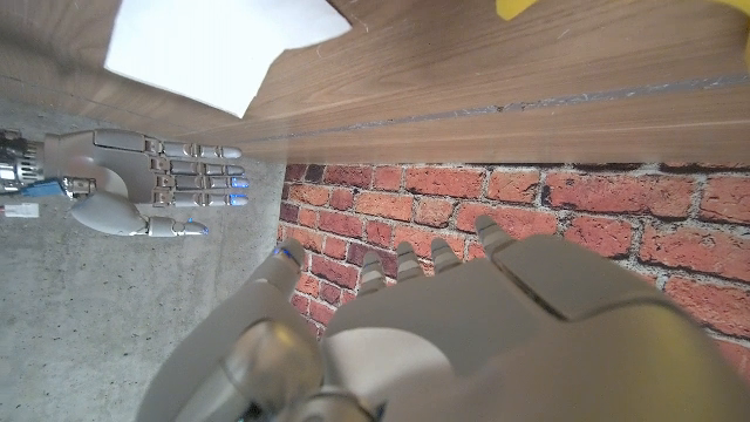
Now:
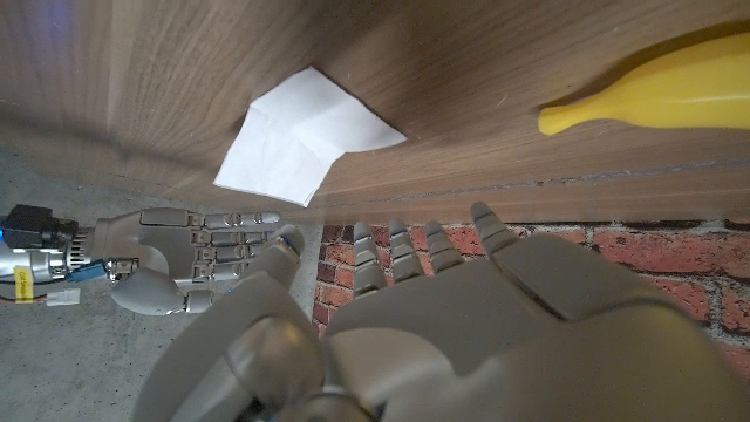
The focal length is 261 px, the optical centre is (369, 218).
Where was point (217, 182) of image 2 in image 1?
[111, 67]
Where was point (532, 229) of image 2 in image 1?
[492, 169]
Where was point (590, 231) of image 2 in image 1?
[543, 172]
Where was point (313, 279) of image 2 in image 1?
[275, 220]
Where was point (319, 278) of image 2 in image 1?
[281, 218]
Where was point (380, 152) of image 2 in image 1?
[326, 52]
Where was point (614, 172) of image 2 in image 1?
[572, 96]
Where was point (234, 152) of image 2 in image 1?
[127, 24]
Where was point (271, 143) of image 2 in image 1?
[179, 17]
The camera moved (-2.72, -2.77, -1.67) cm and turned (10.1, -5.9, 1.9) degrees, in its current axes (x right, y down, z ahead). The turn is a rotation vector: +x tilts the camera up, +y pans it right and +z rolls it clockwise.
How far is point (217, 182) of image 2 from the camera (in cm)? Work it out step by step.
In image 1: (111, 67)
Lens distortion: small, but non-square pixels can throw off triangulation
Depth by eye ≈ 22.4 cm
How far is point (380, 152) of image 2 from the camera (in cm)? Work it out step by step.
In image 1: (326, 52)
Lens distortion: small, but non-square pixels can throw off triangulation
Depth by eye ≈ 26.5 cm
